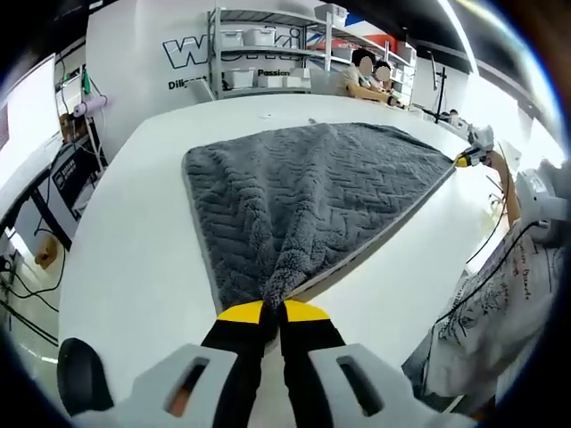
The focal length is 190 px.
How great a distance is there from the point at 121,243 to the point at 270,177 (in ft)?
0.66

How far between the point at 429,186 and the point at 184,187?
0.39 m

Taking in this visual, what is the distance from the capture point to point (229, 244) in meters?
0.15

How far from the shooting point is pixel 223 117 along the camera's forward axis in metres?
0.53

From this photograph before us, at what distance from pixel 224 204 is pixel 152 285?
0.11 m

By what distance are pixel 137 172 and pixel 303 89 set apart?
252.1 cm

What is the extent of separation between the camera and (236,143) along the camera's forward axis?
0.31 meters

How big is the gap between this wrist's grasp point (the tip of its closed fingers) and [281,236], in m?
0.05

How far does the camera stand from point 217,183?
0.21 metres

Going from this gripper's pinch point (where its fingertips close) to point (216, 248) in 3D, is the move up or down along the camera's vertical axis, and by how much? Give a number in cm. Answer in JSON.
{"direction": "up", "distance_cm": 2.2}

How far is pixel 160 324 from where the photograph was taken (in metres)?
0.11

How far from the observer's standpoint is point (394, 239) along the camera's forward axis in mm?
177

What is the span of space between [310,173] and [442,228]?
202 millimetres

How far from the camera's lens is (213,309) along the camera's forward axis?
0.407ft

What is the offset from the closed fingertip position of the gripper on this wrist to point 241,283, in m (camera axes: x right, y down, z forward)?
(-0.026, 0.000, 0.004)

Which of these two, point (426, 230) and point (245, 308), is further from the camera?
point (426, 230)

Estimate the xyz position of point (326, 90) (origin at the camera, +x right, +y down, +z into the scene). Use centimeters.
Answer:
(48.7, -131.3, 163.3)

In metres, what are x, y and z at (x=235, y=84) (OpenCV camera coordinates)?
(-0.546, -1.592, 1.849)

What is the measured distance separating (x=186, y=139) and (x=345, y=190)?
37.9cm

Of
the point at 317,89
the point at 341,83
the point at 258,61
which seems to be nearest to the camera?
the point at 341,83

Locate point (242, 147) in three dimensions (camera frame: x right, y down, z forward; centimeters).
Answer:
(-6.4, -11.2, 29.6)

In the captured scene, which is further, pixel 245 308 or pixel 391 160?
pixel 391 160

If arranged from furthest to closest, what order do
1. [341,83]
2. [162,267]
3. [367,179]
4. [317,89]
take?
1. [317,89]
2. [341,83]
3. [367,179]
4. [162,267]

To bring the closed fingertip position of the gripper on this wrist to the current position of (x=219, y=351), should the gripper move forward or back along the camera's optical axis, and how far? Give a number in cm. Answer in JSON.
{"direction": "back", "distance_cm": 6.7}

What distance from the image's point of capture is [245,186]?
200 mm

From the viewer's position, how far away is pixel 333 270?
142 millimetres

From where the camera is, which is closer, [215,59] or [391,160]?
[391,160]
